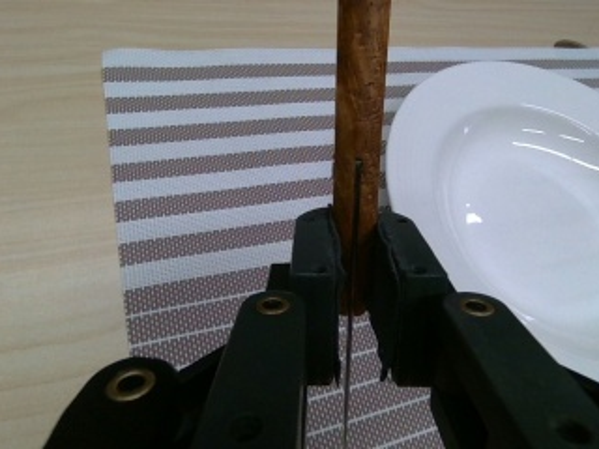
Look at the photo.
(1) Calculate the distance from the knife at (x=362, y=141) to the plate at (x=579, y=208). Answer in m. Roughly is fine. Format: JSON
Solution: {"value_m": 0.22}
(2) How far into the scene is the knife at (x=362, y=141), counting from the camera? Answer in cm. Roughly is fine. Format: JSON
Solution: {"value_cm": 9}
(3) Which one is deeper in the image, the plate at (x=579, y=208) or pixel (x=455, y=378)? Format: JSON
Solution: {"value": "plate at (x=579, y=208)"}
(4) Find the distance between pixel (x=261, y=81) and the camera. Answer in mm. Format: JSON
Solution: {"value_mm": 254}
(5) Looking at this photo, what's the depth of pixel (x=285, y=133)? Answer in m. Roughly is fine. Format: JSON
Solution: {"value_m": 0.24}
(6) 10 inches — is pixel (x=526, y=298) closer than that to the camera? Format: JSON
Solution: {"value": true}
